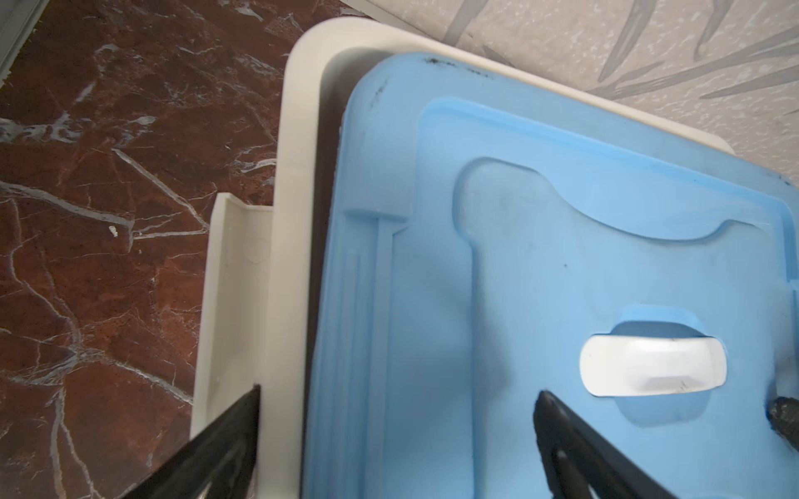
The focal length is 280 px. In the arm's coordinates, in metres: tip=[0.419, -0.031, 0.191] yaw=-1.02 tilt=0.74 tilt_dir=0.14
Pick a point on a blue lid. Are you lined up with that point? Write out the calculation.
Blue lid: pixel (531, 224)
Spot straight below the gripper: (387, 402)
Gap right in the picture ≈ 0.065 m
Gap up in the picture ≈ 0.067 m
Picture right, in the arm's axes = (cos(yaw), sin(yaw)) = (cos(-1.02), sin(-1.02)) = (0.523, -0.852)
Picture up, in the arm's axes = (-sin(yaw), cos(yaw)) = (0.852, 0.523)
Move = gap right × picture right + gap up × picture up = 0.065 × (0.523, -0.852) + 0.067 × (0.852, 0.523) = (0.091, -0.020) m
New position = tip + move = (0.419, -0.031) + (0.091, -0.020) = (0.510, -0.051) m
Length of the move = √(0.091² + (-0.020)²) = 0.093 m
Lined up (within 0.02 m)? 0.093 ≥ 0.02, so no
